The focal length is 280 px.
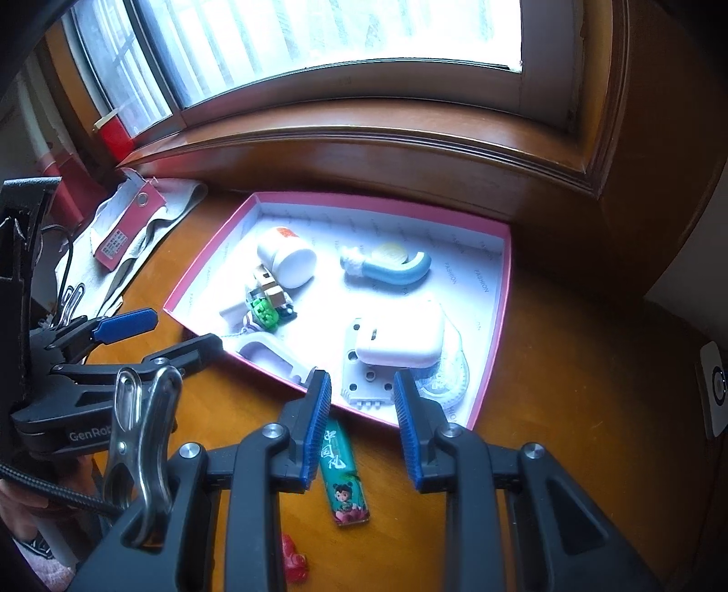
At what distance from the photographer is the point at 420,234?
0.817 ft

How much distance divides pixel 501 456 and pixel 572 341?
0.520 ft

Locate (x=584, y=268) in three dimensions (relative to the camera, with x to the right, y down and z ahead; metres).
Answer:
(0.186, -0.031, 0.182)

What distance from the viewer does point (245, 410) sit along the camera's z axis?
191 mm

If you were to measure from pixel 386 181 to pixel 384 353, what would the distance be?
0.15 meters

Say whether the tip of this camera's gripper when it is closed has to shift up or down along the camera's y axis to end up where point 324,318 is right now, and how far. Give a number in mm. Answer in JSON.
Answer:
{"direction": "up", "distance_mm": 27}

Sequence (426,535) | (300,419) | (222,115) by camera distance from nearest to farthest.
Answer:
(300,419) → (426,535) → (222,115)

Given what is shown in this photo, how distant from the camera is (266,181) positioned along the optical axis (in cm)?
31.6

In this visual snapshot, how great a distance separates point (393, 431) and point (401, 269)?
0.386 ft

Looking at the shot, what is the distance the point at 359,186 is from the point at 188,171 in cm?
35.7

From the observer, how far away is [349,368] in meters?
0.19

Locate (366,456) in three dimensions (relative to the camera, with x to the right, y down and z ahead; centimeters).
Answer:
(0.1, 9.7, 16.2)

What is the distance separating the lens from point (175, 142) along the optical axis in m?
0.39

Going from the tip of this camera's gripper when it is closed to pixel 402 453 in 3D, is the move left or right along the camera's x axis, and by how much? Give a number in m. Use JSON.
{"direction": "right", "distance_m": 0.023}

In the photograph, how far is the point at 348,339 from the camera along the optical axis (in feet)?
0.66

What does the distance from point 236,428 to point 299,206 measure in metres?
0.23

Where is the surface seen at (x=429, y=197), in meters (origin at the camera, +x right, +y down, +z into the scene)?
(0.055, -0.093, 0.224)

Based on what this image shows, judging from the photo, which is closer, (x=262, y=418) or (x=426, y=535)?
(x=426, y=535)

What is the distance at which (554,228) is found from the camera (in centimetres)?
17.5

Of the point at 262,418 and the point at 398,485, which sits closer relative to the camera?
the point at 398,485

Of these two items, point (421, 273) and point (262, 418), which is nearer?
point (262, 418)

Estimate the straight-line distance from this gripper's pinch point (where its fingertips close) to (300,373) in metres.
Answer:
0.07

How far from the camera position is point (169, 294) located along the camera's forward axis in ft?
0.92

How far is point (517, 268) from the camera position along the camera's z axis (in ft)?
0.71

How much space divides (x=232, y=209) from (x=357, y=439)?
0.34m

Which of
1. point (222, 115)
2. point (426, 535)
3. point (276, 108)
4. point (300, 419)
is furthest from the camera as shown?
point (222, 115)

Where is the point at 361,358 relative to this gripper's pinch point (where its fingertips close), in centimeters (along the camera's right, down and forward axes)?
(-0.3, -0.4, 4.6)
